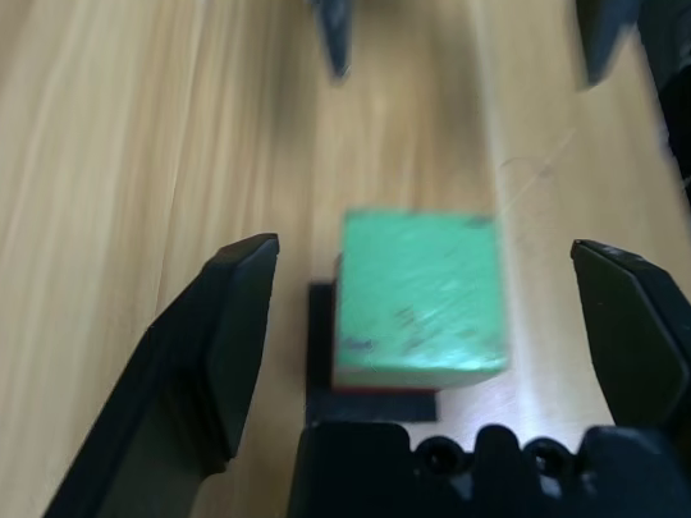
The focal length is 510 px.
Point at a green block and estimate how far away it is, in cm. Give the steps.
Location: (420, 302)
Edge pixels: (338, 297), (503, 304)
Apparent size = √((503 − 338)² + (304 − 297)²) = 165 px
True size ≈ 4.2 cm
Depth = focal length × true size ÷ apparent size = 510 × 4.2 ÷ 165 = 13.0 cm
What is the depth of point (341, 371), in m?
0.123
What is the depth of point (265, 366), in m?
0.193
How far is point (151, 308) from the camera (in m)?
0.197
